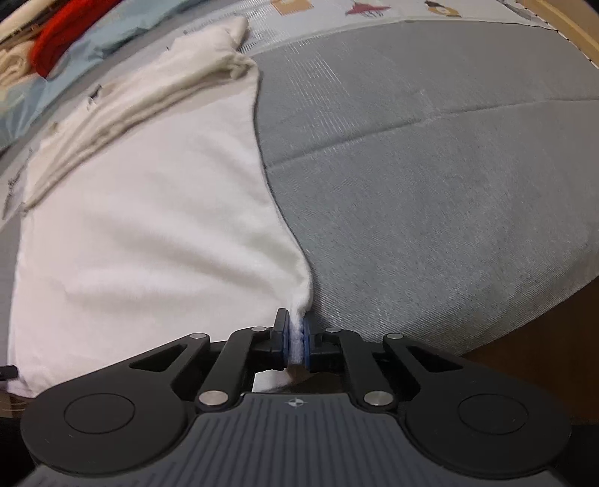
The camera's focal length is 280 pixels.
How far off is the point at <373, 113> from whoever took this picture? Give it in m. 0.223 metres.
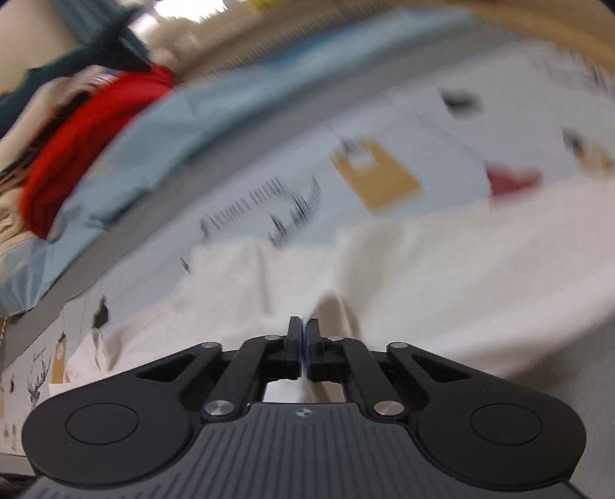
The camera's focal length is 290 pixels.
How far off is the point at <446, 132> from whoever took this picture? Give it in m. 0.271 metres.
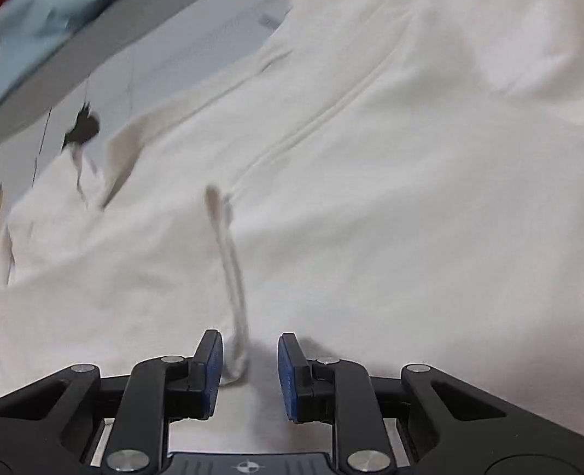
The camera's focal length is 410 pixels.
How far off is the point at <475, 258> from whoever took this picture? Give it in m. 0.159 metres.
